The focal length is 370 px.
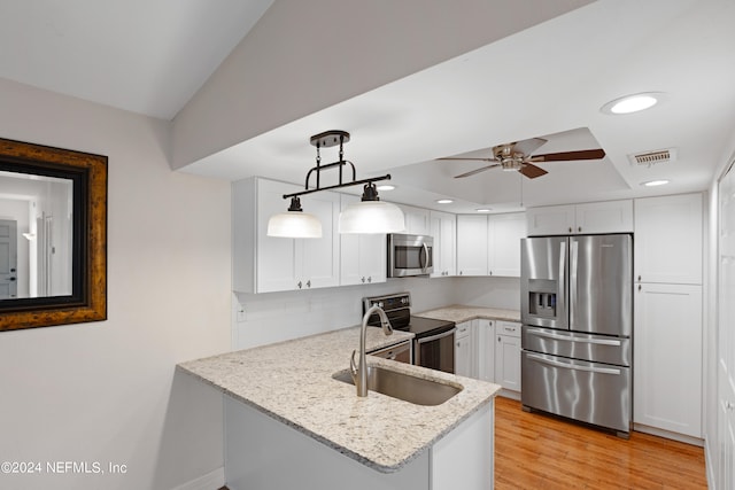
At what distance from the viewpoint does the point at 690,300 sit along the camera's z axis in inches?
126

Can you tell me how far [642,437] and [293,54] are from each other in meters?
4.15

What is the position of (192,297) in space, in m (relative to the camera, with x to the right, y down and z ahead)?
(-1.15, 0.35, 2.46)

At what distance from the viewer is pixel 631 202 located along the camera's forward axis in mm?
3449

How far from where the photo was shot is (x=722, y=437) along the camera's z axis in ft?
6.42

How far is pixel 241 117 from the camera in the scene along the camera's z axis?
175cm

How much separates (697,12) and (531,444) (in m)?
3.31

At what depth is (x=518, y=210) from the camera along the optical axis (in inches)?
176

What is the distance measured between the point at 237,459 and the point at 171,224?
161cm

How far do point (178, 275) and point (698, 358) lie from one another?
4136 mm

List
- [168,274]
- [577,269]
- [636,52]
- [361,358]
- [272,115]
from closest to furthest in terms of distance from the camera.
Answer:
[636,52]
[272,115]
[361,358]
[168,274]
[577,269]

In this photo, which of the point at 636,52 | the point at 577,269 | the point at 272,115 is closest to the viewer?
the point at 636,52

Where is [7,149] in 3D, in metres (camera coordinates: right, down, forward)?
(-1.72, -0.45, 1.78)

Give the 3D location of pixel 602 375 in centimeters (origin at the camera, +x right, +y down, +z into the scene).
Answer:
(215, 120, 342)

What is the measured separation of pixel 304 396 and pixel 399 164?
1.37 m

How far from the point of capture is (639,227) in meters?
3.41

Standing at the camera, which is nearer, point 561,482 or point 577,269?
point 561,482

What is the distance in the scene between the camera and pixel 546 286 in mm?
3723

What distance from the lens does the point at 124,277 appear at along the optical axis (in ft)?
7.07

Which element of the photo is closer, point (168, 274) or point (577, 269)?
point (168, 274)

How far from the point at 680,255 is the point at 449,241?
7.13 feet

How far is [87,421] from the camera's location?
2.02 meters

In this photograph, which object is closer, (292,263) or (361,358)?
(361,358)
